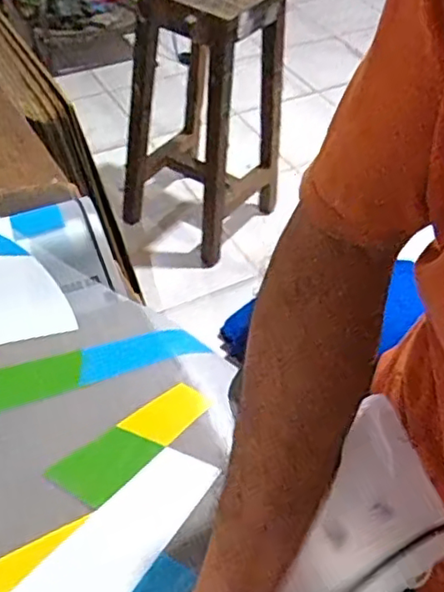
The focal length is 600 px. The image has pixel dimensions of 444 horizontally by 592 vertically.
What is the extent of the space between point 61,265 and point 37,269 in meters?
0.03

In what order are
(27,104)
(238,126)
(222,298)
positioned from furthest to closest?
(238,126), (222,298), (27,104)

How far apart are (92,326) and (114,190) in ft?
4.26

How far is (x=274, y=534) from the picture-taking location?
36.1 cm

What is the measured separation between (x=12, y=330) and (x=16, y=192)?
254mm

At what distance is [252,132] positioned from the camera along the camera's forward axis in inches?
93.96

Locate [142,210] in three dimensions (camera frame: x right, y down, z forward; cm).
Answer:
(-26.8, -28.8, 199.6)

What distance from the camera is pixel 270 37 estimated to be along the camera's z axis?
65.35 inches

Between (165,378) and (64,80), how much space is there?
2.27 m

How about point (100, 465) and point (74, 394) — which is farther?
point (74, 394)

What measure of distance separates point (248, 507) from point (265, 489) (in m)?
0.01

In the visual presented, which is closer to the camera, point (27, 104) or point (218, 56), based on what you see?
point (27, 104)

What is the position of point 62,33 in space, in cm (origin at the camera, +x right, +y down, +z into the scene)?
(-67.4, -110.2, 246.8)

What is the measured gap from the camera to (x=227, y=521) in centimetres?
36.2

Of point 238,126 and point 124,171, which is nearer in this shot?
point 124,171

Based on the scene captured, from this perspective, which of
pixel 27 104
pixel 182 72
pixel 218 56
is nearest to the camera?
pixel 27 104

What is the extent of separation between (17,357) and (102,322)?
9.7cm

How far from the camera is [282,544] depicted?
14.17 inches

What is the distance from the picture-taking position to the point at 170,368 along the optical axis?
0.62m

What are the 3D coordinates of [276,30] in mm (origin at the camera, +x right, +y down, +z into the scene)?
(148, -720, 1619)

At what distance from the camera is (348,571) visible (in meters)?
0.32

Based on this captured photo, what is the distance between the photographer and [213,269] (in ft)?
6.06

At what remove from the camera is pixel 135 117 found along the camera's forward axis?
1.73 m
